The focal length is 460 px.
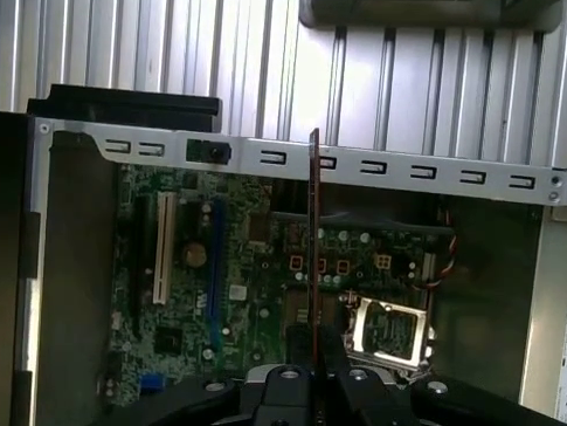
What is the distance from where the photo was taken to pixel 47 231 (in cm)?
21.9

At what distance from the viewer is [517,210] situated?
24.5cm

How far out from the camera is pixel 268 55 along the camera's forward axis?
36.3 centimetres

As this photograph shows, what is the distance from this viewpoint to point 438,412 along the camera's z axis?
104mm

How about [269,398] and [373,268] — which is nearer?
[269,398]

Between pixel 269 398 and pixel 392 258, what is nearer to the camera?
pixel 269 398

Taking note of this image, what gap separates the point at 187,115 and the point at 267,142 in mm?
46

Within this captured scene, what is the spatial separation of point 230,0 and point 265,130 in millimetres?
106

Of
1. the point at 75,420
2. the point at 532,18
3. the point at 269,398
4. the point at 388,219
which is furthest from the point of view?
the point at 532,18

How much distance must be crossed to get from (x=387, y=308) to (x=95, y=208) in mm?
228

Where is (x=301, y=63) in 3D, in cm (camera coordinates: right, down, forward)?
(1.4, -11.8, 36.3)

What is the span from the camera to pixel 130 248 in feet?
1.200

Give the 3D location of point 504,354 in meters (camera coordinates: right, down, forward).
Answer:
(0.118, 0.075, 0.248)

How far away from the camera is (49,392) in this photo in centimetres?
24.7

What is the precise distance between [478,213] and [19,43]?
1.208 ft

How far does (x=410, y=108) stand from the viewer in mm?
367

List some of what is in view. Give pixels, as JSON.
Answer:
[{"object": "ram", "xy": [313, 217]}]

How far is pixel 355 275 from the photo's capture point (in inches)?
14.52
